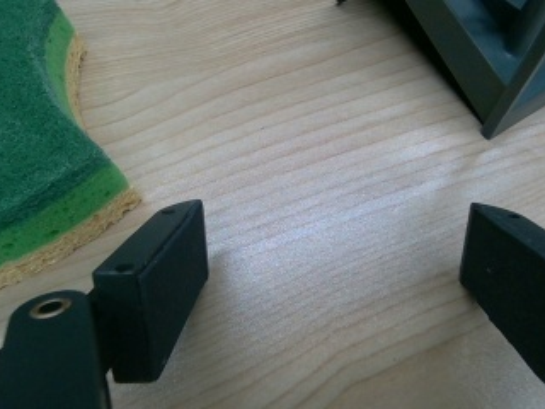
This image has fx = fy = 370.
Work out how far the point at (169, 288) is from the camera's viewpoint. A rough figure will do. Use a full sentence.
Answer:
Looking through the camera, the point at (169, 288) is about 7 cm away.
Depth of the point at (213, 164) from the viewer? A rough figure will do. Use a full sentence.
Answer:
From the viewpoint of this photo, the point at (213, 164) is 12 cm away.
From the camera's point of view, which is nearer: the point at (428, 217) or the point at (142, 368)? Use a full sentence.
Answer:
The nearer to the camera, of the point at (428, 217) and the point at (142, 368), is the point at (142, 368).
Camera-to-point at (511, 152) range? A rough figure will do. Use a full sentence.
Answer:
The point at (511, 152) lies at roughly 12 cm from the camera.
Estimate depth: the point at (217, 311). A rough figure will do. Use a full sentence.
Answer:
The distance from the camera to the point at (217, 311) comes out to 10 cm.
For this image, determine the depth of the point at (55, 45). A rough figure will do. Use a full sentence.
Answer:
The camera depth at the point at (55, 45) is 13 cm.
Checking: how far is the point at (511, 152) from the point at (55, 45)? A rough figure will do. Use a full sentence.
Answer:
As the crow flies, the point at (511, 152) to the point at (55, 45) is 16 cm.
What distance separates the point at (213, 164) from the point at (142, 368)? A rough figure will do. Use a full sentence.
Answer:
The vector from the point at (213, 164) to the point at (142, 368) has a length of 7 cm.
